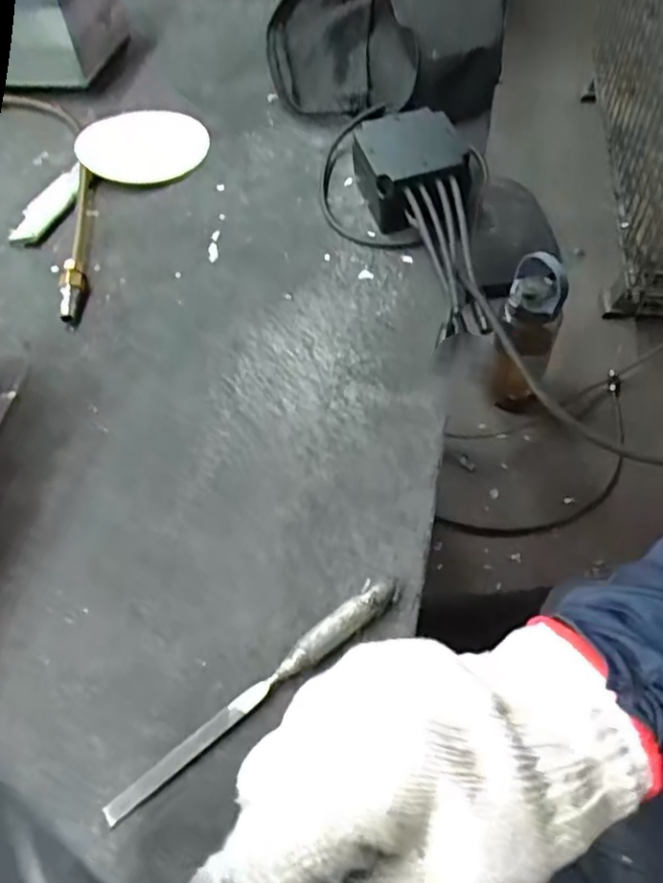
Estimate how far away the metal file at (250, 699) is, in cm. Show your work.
Edges: (105, 819), (396, 581)
Actual span ≈ 19.0 cm
Span in pixels = √((396 − 105)² + (819 − 581)²) = 376 px
Focal length ≈ 650 px
Depth = focal length × actual span ÷ span in pixels = 650 × 19.0 ÷ 376 = 32.8 cm
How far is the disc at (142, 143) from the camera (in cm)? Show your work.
Edges: (74, 147), (209, 147)
Actual span ≈ 12.3 cm
Span in pixels = 209 − 74 = 135 px
Depth = focal length × actual span ÷ span in pixels = 650 × 12.3 ÷ 135 = 59.2 cm
